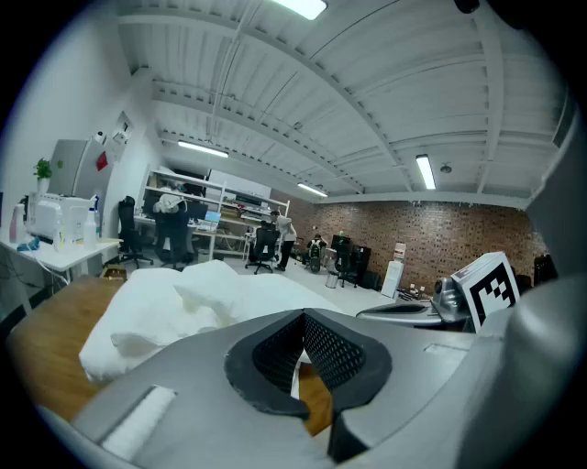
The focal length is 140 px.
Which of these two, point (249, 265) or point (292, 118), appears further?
point (249, 265)

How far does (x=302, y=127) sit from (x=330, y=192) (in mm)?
3231

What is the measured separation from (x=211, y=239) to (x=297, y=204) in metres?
4.791

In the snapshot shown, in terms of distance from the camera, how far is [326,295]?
2.448 metres

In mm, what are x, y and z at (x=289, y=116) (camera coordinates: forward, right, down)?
(1796, -106, -1929)

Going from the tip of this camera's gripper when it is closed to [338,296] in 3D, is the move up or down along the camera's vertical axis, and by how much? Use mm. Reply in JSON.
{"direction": "down", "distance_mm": 1085}

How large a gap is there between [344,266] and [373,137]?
2.556 metres

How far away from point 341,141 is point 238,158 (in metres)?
2.626

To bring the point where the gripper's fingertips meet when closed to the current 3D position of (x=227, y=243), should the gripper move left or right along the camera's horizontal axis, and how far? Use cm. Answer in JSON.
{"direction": "left", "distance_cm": 183.5}

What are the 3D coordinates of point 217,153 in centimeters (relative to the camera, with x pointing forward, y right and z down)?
(249.0, -168.9, -181.7)

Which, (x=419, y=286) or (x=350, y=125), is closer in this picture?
(x=350, y=125)

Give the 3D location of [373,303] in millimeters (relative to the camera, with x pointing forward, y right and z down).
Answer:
(2320, 1500, 1288)

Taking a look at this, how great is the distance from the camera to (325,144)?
7.702 ft

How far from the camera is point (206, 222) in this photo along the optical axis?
2581 millimetres

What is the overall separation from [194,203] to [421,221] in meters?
5.096

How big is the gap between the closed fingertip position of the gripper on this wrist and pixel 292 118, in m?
2.624

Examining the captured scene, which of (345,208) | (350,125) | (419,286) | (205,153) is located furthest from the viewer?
(345,208)

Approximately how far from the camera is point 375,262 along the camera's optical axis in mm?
3370

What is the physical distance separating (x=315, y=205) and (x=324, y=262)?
2.417m

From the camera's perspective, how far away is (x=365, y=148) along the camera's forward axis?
2161 millimetres

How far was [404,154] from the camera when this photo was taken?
191.3 centimetres

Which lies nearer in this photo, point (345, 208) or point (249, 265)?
point (249, 265)

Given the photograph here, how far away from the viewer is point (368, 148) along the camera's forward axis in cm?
213.8

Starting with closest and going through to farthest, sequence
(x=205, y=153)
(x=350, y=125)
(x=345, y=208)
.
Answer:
(x=350, y=125)
(x=205, y=153)
(x=345, y=208)

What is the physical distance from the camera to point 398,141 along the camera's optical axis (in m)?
1.677

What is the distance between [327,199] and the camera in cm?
503.5

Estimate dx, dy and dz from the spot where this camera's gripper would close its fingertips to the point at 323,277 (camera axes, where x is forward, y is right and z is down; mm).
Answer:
(3437, 713, 1006)
